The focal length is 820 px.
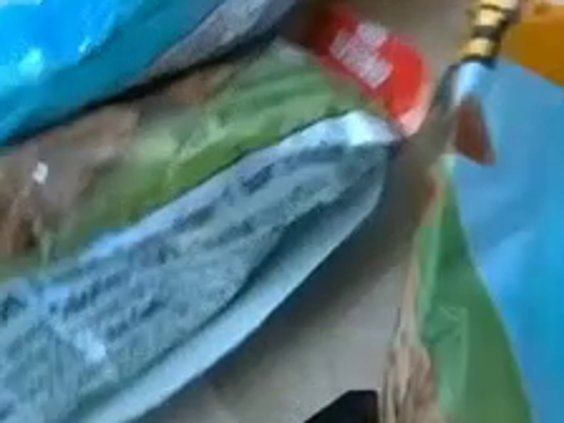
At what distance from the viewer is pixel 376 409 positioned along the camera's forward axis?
98 mm

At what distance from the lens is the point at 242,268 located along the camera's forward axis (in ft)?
0.374

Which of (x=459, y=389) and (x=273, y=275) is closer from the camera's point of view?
(x=459, y=389)

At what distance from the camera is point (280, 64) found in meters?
0.117

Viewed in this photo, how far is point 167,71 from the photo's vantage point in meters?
0.121

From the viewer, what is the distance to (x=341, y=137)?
109 millimetres

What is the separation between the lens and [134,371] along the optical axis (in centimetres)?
11.5

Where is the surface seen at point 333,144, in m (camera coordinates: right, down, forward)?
(0.007, -0.009, 0.110)

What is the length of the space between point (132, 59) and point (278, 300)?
0.124ft

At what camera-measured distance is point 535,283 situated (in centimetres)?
8.4

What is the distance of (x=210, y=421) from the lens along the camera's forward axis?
0.398 ft

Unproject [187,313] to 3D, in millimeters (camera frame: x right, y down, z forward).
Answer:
(-12, 14, 115)

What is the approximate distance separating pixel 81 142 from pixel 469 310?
0.058 metres

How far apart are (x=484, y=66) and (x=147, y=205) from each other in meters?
0.048

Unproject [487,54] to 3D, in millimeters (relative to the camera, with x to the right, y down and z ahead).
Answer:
(23, -17, 89)

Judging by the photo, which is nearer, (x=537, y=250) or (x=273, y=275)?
(x=537, y=250)

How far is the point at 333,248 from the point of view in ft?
0.376

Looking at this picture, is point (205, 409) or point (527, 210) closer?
point (527, 210)

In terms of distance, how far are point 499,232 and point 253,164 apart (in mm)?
38
